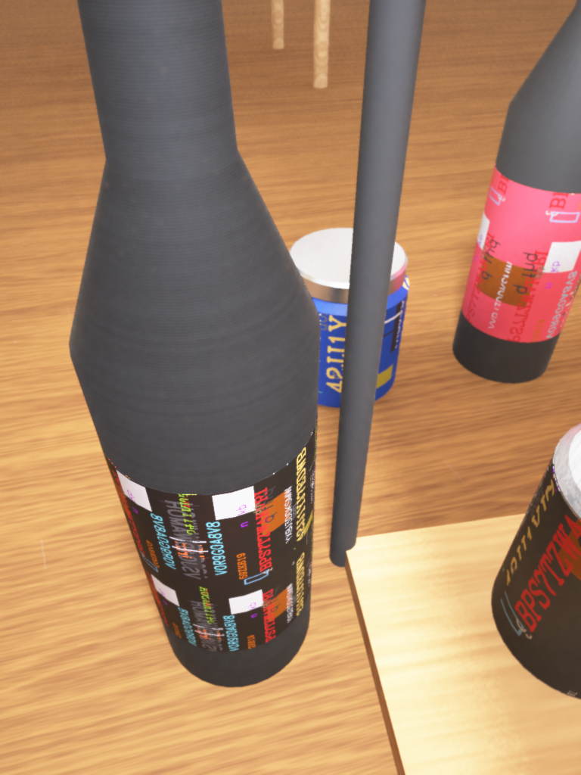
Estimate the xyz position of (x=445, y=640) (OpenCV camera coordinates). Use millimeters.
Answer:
(75, 121, 266)

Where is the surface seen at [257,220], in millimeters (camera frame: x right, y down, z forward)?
(-8, -42, 140)

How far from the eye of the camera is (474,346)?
425mm

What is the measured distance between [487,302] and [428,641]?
0.24 m

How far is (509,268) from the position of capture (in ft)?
1.22

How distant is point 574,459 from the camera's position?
206 mm

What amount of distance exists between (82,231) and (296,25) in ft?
4.35

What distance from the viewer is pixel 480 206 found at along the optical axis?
2.198ft

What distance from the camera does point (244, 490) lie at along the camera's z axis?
16.9cm

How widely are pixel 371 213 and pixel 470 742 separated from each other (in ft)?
0.72

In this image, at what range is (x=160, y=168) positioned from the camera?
4.87 inches

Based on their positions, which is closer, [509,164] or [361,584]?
[361,584]

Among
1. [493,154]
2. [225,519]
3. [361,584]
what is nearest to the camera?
[225,519]

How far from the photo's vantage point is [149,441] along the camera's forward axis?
0.15 meters

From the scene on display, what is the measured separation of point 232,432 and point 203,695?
0.579 ft

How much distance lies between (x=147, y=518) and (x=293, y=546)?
0.191ft

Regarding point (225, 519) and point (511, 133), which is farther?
point (511, 133)

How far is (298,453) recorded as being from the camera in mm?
178

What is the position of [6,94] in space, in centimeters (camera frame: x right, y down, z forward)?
(-54.4, -56.0, 106.1)

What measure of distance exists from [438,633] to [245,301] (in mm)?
208

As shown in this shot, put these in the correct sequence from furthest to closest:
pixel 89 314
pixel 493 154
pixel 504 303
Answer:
pixel 493 154, pixel 504 303, pixel 89 314

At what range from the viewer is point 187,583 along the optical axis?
0.666ft

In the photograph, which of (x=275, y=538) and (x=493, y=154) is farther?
(x=493, y=154)
